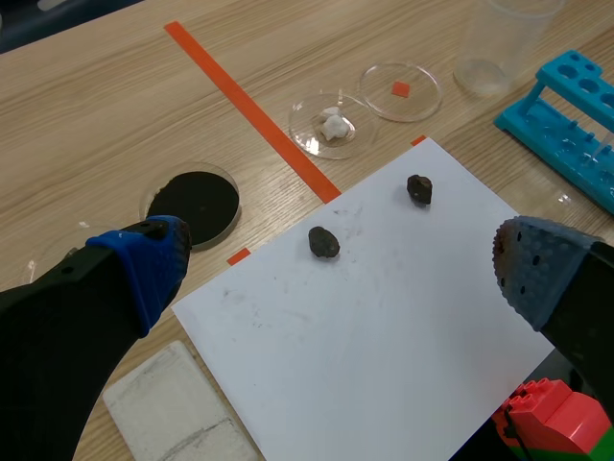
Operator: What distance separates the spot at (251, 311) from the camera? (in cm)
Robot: 30.0 cm
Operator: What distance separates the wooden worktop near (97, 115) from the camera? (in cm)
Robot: 39.6 cm
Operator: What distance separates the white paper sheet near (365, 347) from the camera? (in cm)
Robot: 29.0 cm
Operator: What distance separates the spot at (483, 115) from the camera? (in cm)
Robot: 40.9 cm
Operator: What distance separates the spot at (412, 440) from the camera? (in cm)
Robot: 26.1 cm
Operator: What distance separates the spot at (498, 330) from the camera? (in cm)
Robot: 29.8 cm
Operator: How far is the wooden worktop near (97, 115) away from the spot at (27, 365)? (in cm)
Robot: 40.7 cm
